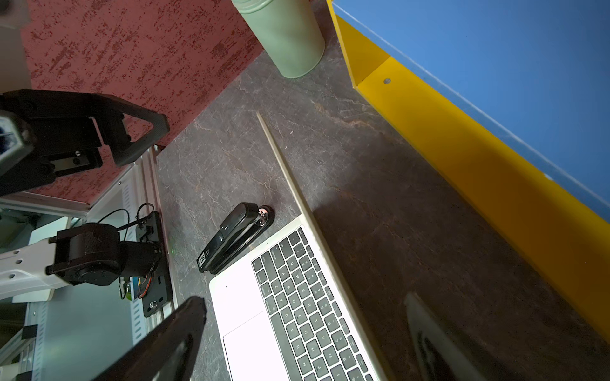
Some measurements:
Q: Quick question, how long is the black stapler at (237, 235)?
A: Somewhere around 0.147 meters.
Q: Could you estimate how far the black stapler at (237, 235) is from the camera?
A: The camera is 0.343 meters from the black stapler at (237, 235).
